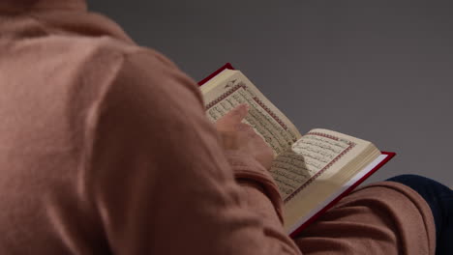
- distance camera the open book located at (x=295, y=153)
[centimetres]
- 125.1 centimetres
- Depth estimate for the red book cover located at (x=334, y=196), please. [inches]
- 46.2 inches
